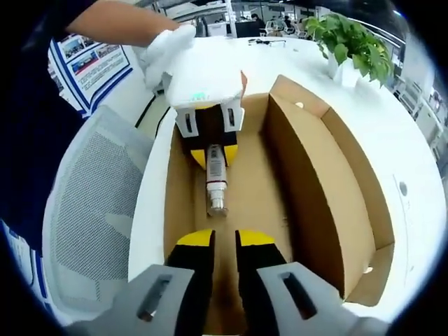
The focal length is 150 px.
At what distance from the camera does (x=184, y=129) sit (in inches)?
7.48

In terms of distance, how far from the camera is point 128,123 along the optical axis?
287 mm

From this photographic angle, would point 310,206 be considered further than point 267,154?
No

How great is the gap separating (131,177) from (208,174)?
20.6 centimetres

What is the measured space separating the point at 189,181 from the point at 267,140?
155 mm

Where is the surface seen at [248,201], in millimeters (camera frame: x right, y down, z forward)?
(36, 54, 210)

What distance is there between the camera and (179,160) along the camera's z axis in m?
0.193

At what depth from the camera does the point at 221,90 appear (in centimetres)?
10.3

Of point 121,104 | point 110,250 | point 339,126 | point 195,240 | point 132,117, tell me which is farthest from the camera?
point 132,117

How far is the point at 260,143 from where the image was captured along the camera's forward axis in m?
0.264

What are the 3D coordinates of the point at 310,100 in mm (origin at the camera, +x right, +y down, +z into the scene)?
(161, -123, 222)

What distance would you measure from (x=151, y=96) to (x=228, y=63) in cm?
248.4

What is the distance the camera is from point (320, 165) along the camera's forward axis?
0.137 m

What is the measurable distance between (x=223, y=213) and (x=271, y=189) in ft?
0.269

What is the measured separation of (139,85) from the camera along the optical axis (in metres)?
1.661

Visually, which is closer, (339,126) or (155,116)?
(339,126)

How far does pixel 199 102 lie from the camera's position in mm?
107
